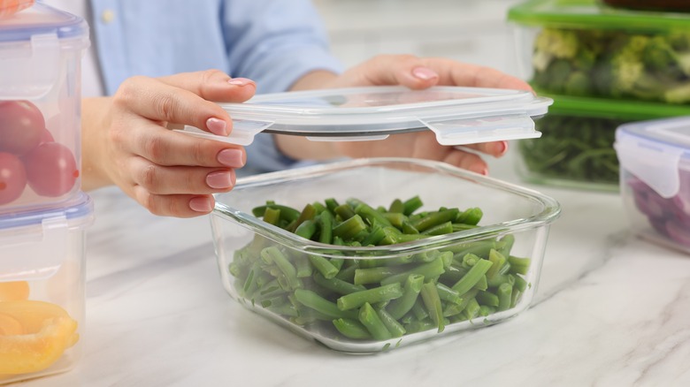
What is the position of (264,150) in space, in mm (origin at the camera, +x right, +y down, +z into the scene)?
(-132, -70, 1360)

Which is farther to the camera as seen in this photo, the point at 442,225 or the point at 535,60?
the point at 535,60

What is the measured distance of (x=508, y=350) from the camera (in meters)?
0.74

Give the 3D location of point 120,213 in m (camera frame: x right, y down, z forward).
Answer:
(-0.31, 0.03, 1.15)

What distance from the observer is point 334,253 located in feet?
2.27

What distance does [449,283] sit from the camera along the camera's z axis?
0.74m

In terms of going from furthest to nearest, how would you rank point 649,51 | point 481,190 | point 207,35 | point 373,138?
point 207,35 → point 649,51 → point 481,190 → point 373,138

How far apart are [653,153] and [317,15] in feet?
2.45

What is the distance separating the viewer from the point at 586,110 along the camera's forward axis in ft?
4.05

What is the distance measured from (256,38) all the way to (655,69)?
2.17ft

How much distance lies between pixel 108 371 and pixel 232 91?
27cm

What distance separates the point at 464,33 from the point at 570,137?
4.66 feet

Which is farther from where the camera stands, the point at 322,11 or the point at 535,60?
the point at 322,11

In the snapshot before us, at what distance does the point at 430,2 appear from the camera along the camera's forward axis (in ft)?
9.45

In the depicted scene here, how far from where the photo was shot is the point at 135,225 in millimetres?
1101

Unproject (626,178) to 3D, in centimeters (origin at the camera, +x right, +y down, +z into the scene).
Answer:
(35, -2, 104)

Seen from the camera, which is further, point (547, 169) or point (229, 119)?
point (547, 169)

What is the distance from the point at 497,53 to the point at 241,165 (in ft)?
6.67

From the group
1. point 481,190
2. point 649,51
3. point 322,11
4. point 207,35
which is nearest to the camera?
point 481,190

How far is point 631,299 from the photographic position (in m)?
0.86

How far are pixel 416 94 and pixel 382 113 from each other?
219 mm

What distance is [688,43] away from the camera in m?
1.17

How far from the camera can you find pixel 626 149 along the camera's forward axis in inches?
40.6
